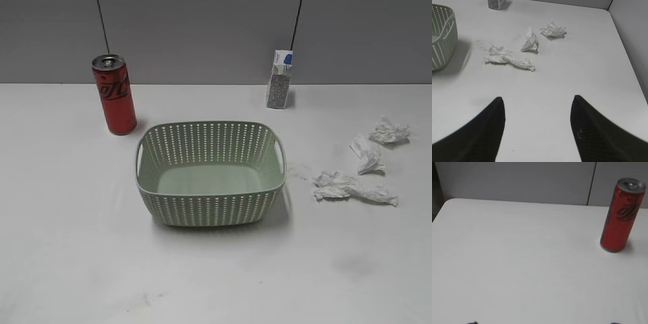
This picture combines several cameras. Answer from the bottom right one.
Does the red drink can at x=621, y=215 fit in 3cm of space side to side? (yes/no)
No
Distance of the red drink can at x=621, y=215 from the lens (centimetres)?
About 47.6cm
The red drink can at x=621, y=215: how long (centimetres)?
About 14.8cm
